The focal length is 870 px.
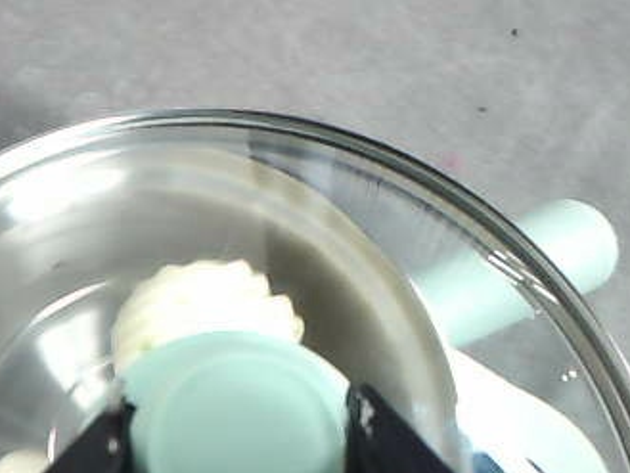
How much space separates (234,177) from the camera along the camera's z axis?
0.586ft

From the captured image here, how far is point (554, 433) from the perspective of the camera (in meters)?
0.278

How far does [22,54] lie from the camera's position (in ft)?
1.269

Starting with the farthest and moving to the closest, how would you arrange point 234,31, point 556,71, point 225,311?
point 556,71
point 234,31
point 225,311

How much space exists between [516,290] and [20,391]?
104 mm

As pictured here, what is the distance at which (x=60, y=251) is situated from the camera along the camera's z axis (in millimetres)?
174

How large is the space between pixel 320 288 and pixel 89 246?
1.91 inches

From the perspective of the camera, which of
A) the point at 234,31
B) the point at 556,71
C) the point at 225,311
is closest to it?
the point at 225,311

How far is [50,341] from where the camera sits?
0.600 ft

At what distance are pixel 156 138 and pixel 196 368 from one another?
7.6 centimetres

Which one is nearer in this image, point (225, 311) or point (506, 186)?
point (225, 311)

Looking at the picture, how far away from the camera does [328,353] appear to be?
17.7 cm

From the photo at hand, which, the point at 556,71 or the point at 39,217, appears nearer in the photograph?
the point at 39,217

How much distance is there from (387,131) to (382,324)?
0.258 m

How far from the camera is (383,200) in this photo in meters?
0.182

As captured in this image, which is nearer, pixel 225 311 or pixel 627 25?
pixel 225 311

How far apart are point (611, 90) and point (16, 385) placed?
374mm

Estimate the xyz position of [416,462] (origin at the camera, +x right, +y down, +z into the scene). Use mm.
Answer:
(11, 25, 99)

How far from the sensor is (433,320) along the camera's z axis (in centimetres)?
18.0

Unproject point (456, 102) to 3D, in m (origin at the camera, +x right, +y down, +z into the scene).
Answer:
(0.070, -0.067, 0.439)

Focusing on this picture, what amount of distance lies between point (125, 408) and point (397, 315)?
0.247 feet

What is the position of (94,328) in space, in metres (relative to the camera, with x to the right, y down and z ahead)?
(-0.048, 0.020, 0.188)

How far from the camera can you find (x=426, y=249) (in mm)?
181
